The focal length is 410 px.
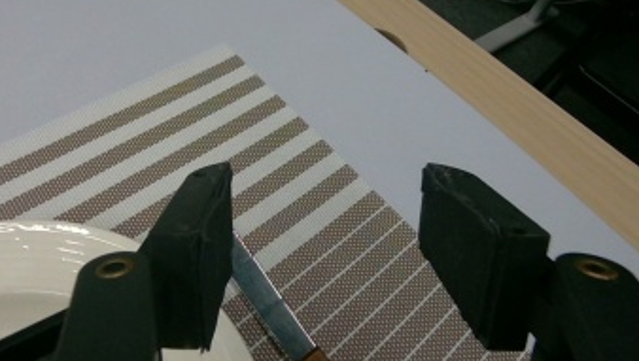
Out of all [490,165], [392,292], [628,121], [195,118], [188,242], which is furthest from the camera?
[628,121]

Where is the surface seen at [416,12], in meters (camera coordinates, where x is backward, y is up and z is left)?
(-0.383, 0.156, -0.090)

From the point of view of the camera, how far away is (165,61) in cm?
27.4

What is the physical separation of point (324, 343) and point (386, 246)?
6.4 centimetres

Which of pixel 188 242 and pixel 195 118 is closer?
pixel 188 242

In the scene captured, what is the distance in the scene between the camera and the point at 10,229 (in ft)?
0.542

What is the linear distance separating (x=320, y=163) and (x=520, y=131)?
0.172m

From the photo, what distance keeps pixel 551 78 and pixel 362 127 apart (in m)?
0.727

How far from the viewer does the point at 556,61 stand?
0.813 metres

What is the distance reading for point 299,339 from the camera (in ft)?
0.650

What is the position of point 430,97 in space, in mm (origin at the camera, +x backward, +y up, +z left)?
(-300, 60, -79)

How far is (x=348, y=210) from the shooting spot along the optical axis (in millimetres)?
241

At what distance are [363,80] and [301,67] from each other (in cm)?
4.6

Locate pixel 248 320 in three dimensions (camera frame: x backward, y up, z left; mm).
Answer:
(-199, -68, 35)

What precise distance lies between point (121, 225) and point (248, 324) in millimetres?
84

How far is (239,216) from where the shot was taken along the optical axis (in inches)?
8.90

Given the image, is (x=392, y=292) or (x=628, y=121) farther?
(x=628, y=121)

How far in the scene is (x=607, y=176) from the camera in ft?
1.050

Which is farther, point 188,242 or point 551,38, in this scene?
point 551,38

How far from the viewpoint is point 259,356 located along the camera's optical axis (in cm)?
19.2

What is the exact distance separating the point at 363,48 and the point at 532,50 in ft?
4.165

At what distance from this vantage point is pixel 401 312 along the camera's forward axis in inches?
8.51

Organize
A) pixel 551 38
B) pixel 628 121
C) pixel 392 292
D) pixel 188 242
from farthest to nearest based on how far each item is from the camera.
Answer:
pixel 551 38, pixel 628 121, pixel 392 292, pixel 188 242
